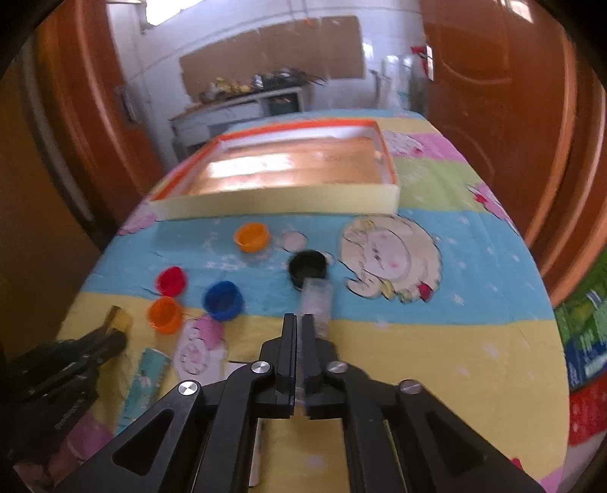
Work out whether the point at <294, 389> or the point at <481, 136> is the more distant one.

point at <481, 136>

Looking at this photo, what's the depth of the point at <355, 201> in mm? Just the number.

209

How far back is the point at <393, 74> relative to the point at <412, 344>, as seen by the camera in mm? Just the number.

881

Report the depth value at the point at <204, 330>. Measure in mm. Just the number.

159

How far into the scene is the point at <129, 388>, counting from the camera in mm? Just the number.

117

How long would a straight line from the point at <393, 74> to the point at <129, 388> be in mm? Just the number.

1670

